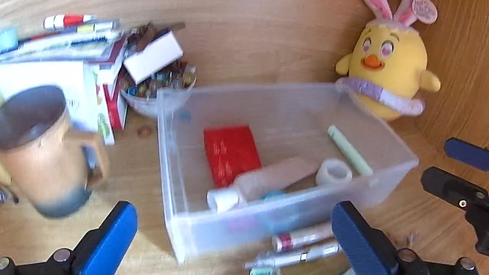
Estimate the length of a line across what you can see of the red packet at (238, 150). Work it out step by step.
Real size ≈ 5.7 cm
Edges: (208, 160), (255, 146)
Apparent size = √((255 - 208)² + (160 - 146)²) = 49 px
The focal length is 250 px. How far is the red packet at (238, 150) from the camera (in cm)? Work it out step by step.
Distance from the camera = focal length × real size / apparent size = 250 × 5.7 / 49 = 29.1 cm
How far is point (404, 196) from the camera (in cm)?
26.7
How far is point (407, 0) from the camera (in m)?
0.316
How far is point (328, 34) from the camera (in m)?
0.406
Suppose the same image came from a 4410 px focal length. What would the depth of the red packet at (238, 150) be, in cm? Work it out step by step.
Distance from the camera = focal length × real size / apparent size = 4410 × 5.7 / 49 = 513.0 cm
